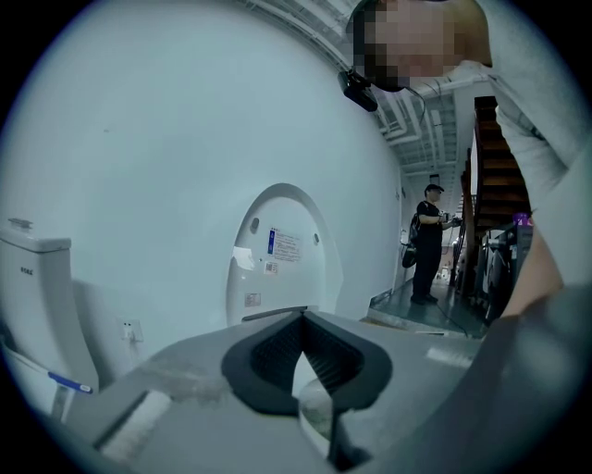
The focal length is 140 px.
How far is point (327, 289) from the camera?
0.54m

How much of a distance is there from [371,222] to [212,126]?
1.21 m

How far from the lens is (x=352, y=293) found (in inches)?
37.05

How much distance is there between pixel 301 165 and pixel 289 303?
579 millimetres

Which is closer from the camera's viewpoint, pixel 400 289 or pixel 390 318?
pixel 390 318

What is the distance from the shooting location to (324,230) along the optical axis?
574 millimetres

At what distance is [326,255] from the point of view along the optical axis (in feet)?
1.87

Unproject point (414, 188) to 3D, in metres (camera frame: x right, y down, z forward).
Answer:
(2.842, -1.270, 2.717)

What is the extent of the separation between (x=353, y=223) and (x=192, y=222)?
2.895 feet

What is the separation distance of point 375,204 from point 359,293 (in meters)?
0.80

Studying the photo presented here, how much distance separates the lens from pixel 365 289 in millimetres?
1090

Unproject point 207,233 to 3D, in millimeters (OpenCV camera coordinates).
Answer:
(-272, -19, 374)

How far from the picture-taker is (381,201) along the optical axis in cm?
128.3

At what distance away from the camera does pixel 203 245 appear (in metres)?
0.37

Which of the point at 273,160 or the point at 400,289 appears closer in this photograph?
the point at 273,160

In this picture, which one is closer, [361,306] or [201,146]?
[201,146]

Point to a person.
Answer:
(426, 243)

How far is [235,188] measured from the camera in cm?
42.2
